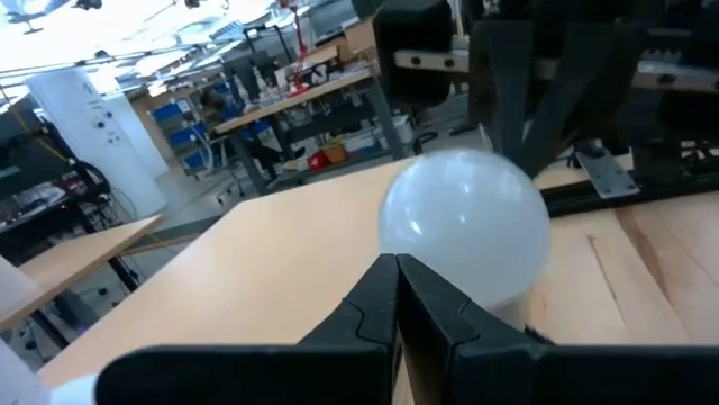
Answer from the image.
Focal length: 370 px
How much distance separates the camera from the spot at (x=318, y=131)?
Approximately 3.00 meters.
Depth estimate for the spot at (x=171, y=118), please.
It's 5.48 meters away.
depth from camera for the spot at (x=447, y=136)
About 3.60 meters from the camera.
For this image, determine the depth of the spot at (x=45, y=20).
I'd say 4.13 meters.
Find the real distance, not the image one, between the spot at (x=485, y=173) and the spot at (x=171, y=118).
About 6.25 meters apart.
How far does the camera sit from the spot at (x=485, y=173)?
It's about 0.13 meters away.
